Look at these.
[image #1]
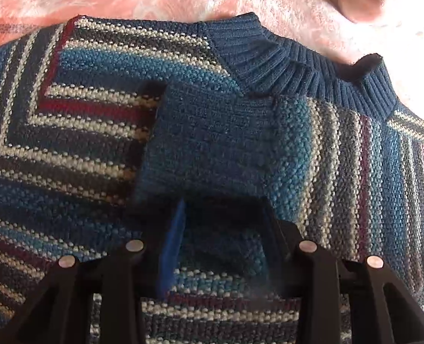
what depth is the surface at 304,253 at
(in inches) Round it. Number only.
3

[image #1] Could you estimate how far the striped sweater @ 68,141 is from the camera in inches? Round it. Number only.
5

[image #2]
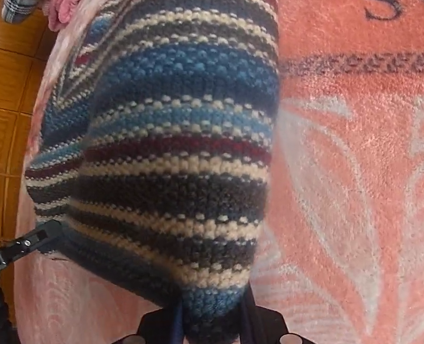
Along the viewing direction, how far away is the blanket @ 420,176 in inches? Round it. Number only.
4

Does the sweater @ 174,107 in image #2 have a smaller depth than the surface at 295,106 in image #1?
yes

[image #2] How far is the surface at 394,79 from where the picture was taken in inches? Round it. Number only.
5

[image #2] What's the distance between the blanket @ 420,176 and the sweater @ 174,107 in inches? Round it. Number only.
4

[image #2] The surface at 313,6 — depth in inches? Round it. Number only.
6

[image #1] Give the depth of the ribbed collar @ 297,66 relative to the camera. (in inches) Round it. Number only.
6

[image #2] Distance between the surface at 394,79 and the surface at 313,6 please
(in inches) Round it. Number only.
3

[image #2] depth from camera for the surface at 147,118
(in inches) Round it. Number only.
5

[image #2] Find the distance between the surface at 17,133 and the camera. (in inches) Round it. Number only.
57

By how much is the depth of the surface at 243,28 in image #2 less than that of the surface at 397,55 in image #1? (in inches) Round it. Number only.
4

